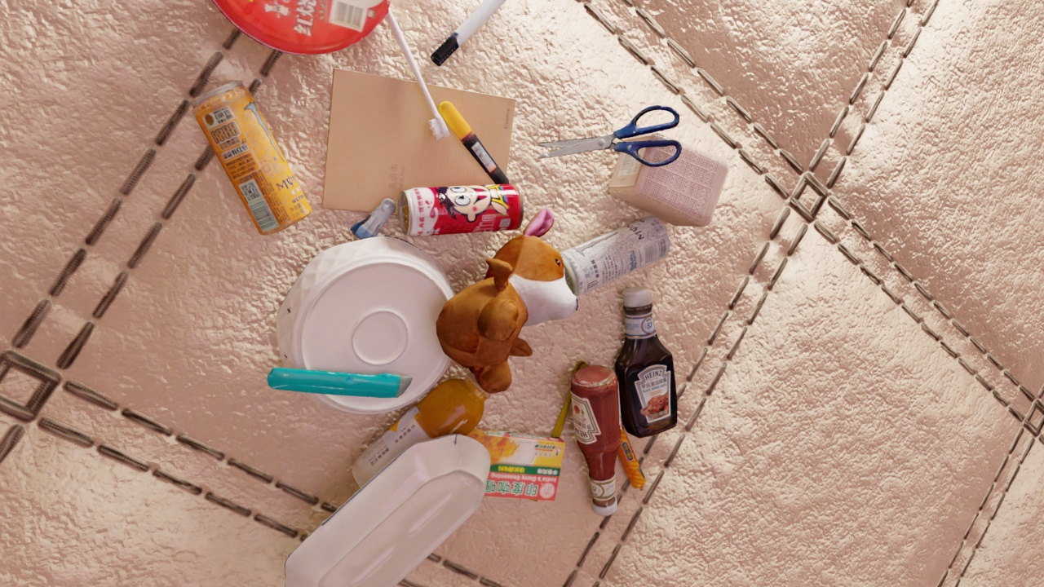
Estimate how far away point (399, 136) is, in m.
0.84
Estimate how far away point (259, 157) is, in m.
0.72
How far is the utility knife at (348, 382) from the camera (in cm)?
78.8
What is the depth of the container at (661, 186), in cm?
93.1
